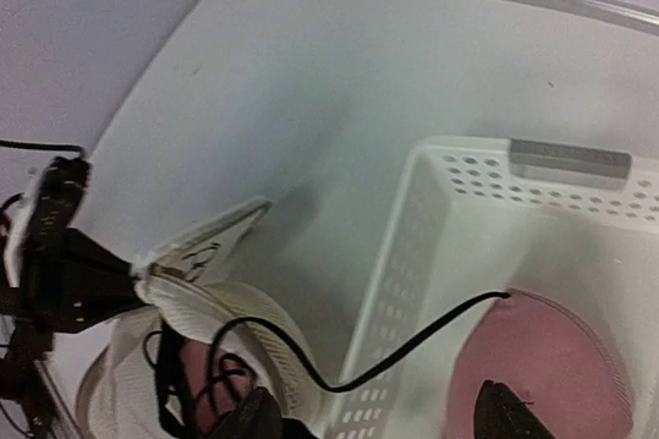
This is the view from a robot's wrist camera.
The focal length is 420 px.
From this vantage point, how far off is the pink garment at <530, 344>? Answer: 25.3 centimetres
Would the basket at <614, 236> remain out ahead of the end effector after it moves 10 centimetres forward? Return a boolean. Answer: true
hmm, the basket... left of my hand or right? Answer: right
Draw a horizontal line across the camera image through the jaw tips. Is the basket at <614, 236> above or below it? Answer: above
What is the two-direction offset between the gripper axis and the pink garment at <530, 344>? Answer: 10.0 centimetres to the right, 11.2 centimetres down
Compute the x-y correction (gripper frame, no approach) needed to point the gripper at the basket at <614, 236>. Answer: 17.8 centimetres to the right, 6.4 centimetres down
